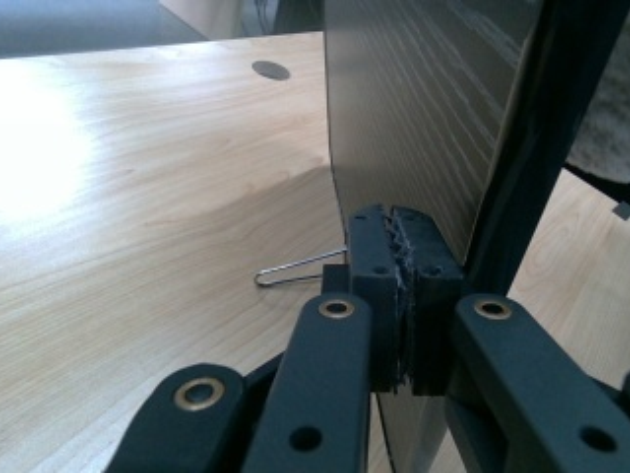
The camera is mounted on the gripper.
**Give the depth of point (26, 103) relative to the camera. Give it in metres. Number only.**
0.374

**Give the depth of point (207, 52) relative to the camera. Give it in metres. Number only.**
0.531

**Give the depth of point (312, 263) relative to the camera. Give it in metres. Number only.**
0.330

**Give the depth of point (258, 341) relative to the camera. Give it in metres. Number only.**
0.271

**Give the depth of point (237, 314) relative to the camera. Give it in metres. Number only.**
0.282

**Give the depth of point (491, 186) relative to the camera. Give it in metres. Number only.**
0.077

